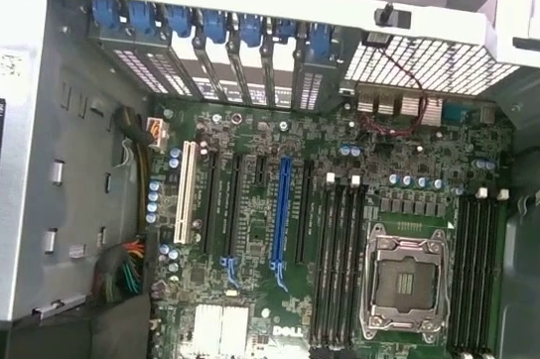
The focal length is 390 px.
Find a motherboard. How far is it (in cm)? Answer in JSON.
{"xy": [311, 231], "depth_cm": 34.5}
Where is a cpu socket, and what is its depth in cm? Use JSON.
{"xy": [404, 296], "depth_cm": 34.8}
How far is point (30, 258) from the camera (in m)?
0.199
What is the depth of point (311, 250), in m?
0.345
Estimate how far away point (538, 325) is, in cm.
30.6
